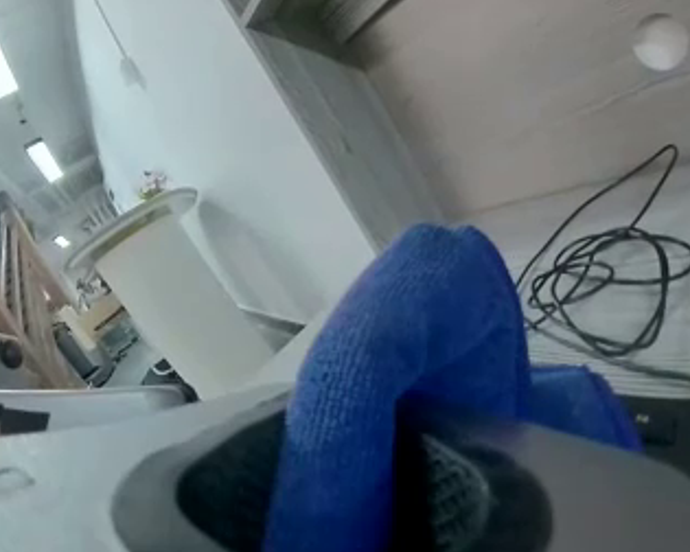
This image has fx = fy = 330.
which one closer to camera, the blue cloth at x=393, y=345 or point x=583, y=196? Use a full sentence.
Of point x=583, y=196 and the blue cloth at x=393, y=345, the one nearer the lens is the blue cloth at x=393, y=345.
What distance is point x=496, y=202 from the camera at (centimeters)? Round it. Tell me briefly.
The camera sees point x=496, y=202 at a depth of 39 centimeters.
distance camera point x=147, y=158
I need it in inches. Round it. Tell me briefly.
Measured from the camera, point x=147, y=158 is 63 inches away.
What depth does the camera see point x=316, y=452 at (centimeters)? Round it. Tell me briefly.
Point x=316, y=452 sits 7 centimeters from the camera.
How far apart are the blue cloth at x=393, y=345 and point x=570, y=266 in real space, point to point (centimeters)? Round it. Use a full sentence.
The 3D distance between the blue cloth at x=393, y=345 and point x=570, y=266 comes to 19 centimeters.
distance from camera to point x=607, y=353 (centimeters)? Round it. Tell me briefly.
Point x=607, y=353 lies at roughly 15 centimeters from the camera.
